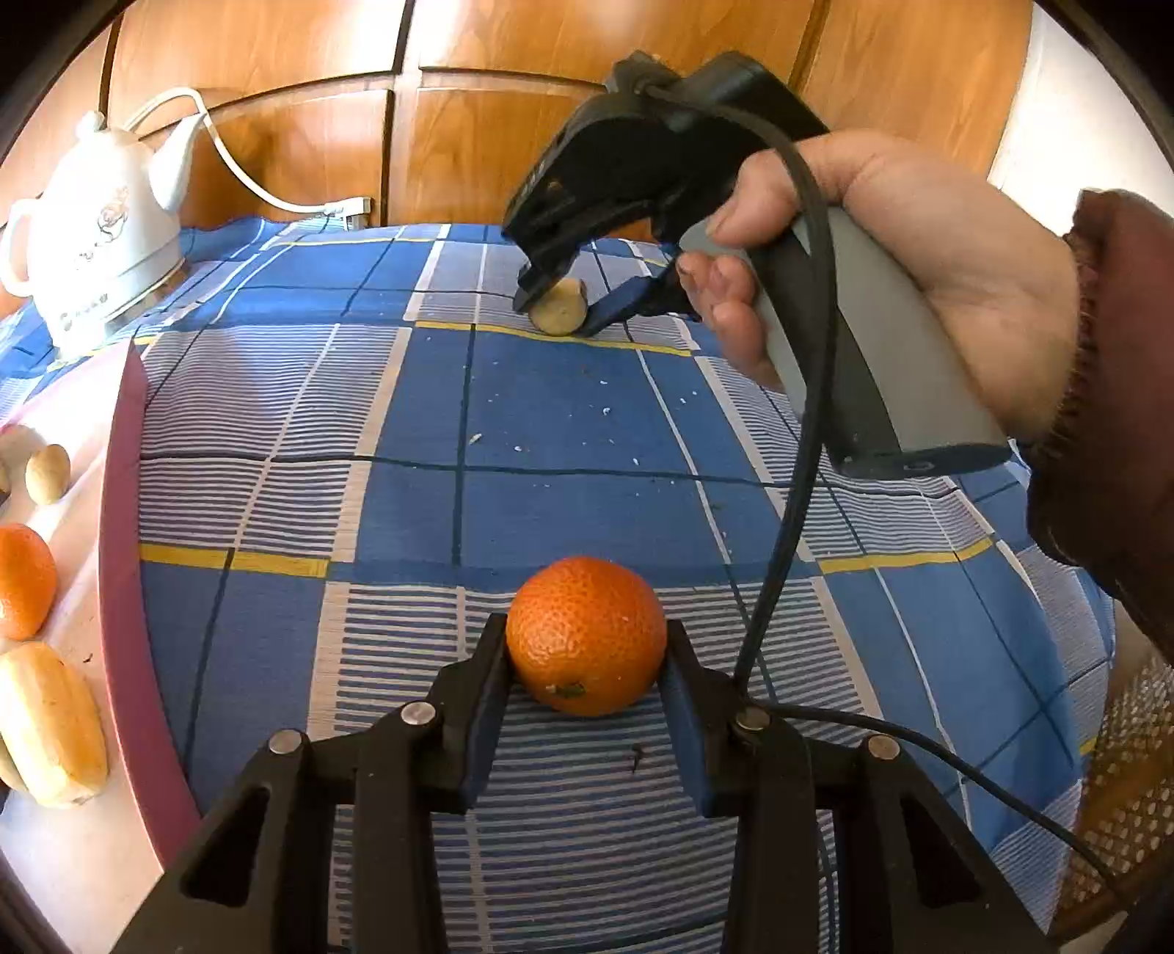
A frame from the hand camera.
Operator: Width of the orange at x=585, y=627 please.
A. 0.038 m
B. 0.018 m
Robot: A
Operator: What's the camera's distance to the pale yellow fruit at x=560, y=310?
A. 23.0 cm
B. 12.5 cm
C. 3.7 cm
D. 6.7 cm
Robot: A
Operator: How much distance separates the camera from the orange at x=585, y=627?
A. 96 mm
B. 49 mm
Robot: A
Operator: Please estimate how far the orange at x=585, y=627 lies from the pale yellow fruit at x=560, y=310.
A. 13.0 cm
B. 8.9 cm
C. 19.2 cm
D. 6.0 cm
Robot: C
